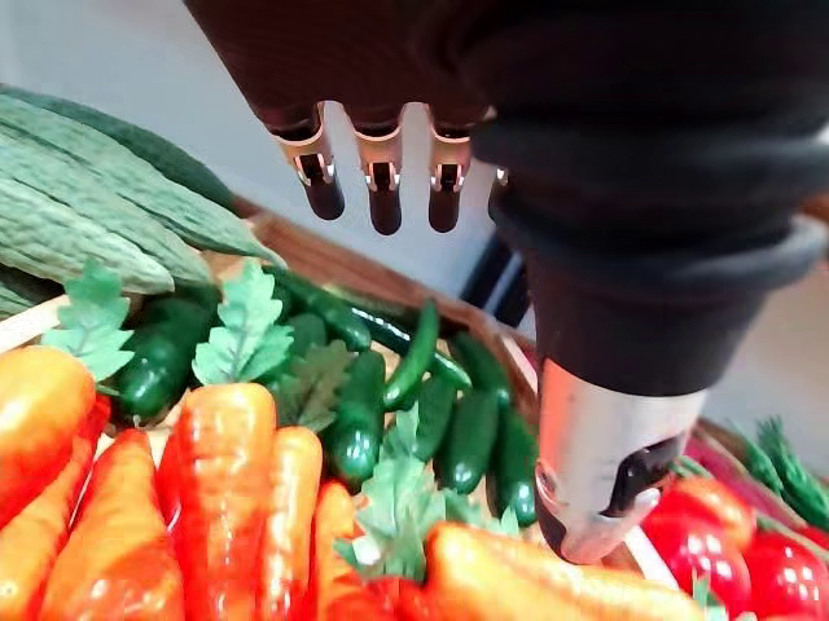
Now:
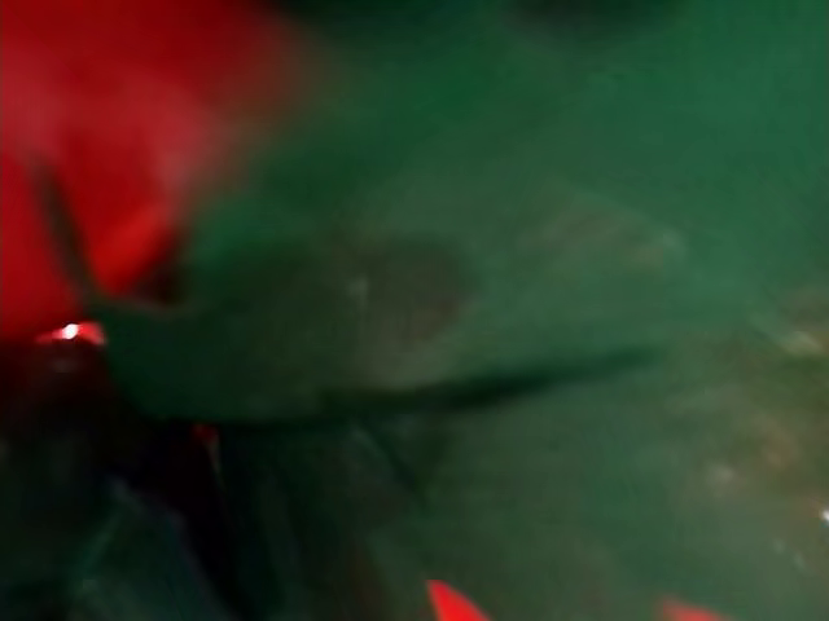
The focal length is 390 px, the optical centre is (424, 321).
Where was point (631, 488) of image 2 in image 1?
out of view
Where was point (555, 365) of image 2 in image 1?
out of view
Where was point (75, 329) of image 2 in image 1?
out of view
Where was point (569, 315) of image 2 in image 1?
out of view
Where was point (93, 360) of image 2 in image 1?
out of view
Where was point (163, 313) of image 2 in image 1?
out of view
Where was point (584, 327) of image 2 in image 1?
out of view
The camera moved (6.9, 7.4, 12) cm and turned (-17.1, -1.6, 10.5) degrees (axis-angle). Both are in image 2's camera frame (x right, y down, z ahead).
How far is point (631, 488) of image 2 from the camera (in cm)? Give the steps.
Same point in image 1: out of view, so can't triangulate
Depth ≈ 8.5 cm
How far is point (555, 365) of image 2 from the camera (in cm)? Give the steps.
Same point in image 1: out of view, so can't triangulate
Depth ≈ 8.5 cm
